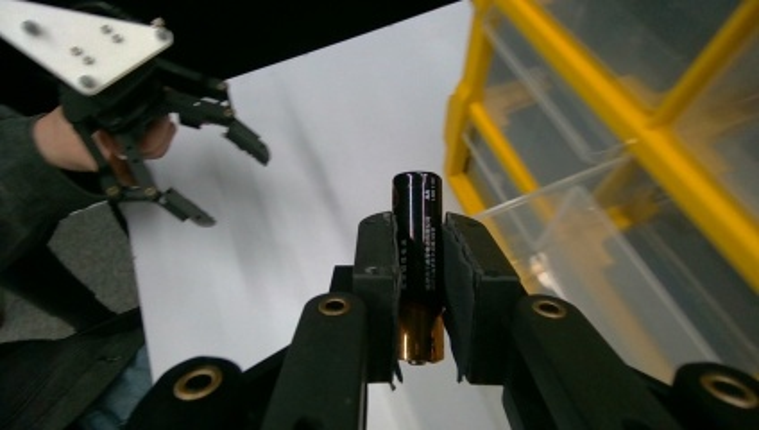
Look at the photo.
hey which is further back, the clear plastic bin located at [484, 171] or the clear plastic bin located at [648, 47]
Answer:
clear plastic bin located at [484, 171]
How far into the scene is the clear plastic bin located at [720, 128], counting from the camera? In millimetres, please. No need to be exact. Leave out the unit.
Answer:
142
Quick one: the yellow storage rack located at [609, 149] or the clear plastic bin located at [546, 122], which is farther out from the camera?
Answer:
clear plastic bin
